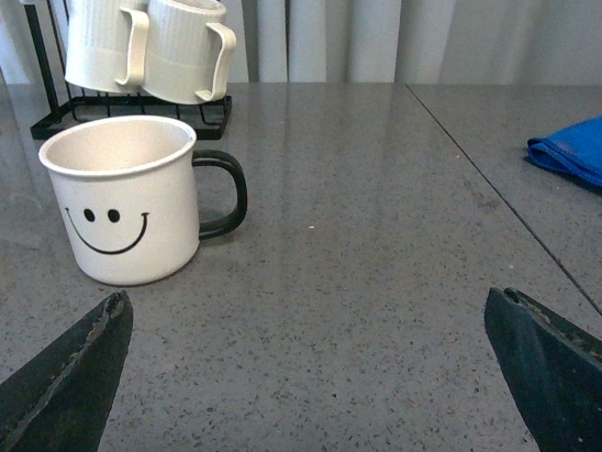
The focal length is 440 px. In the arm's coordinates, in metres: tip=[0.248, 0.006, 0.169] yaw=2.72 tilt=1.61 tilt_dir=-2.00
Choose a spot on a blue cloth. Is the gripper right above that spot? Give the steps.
Blue cloth: pixel (578, 150)
Where the gripper would land: below the image
Gap right in the image: about 0.291 m
Gap up in the image: about 0.310 m
Image right, in the arm's axes = (cos(yaw), sin(yaw)) = (cos(2.72), sin(2.72)) = (-0.912, 0.409)
Image up, in the arm's axes = (-sin(yaw), cos(yaw)) = (-0.409, -0.912)
Move = gap right * image right + gap up * image up = 0.291 * (-0.912, 0.409) + 0.310 * (-0.409, -0.912) = (-0.392, -0.164) m
New position = tip + move = (0.248, 0.006) + (-0.392, -0.164) = (-0.144, -0.158) m
Distance to move = sqrt((-0.392)^2 + (-0.164)^2) = 0.425 m
Lined up (within 0.02 m)? 0.425 >= 0.02, so no
